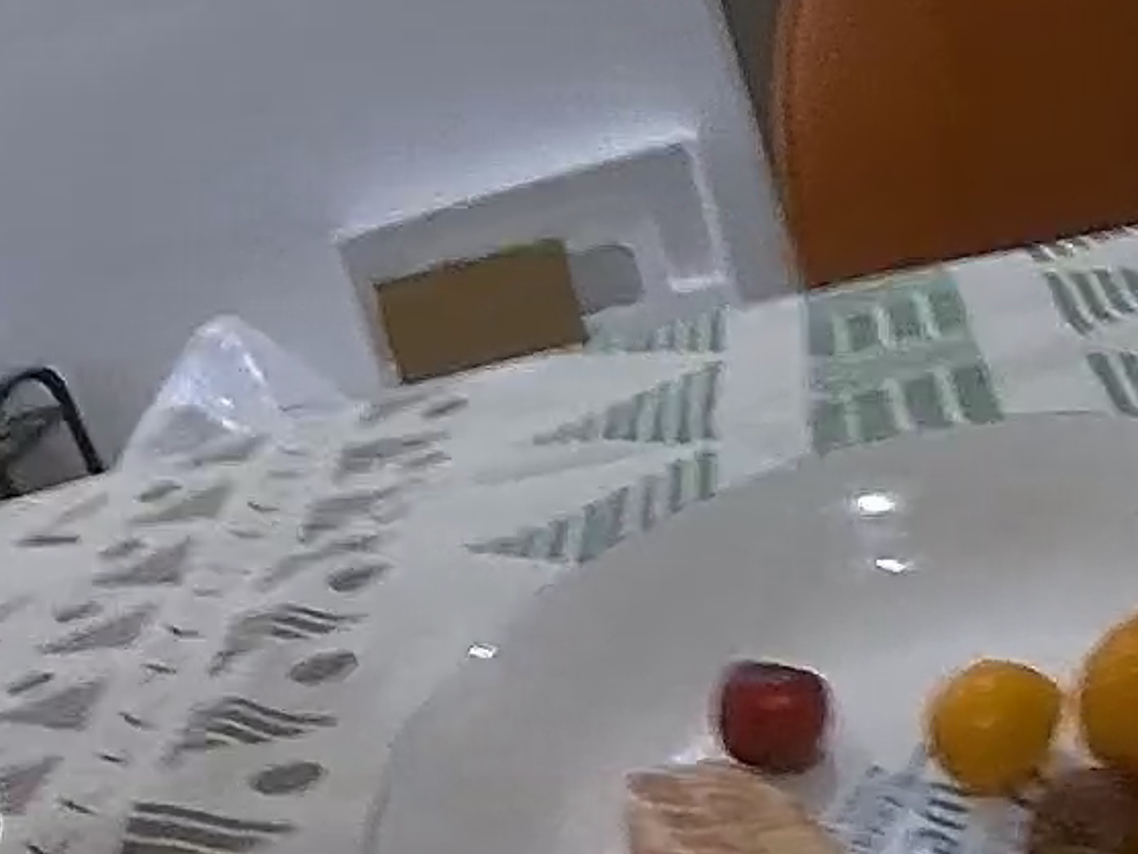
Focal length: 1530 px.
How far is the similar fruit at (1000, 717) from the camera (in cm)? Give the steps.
Actual span ≈ 2.5 cm
Edge pixels: (948, 770), (1042, 676)
Span in pixels = √((1042 - 948)² + (770 - 676)²) = 133 px
Distance from the camera = focal length × actual span / span in pixels = 1530 × 2.5 / 133 = 28.8 cm
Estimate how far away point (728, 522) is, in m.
0.343
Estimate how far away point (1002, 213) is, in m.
0.706
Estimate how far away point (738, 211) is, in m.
1.753
